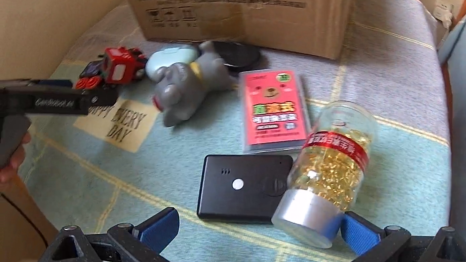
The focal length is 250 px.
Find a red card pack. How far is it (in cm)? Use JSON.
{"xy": [275, 116], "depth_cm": 20.1}
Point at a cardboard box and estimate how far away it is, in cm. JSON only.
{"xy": [195, 0], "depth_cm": 21.5}
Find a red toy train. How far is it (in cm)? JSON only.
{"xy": [122, 66], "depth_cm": 21.6}
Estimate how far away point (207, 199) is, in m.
0.173
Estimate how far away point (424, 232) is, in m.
0.156
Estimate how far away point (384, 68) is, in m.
0.236
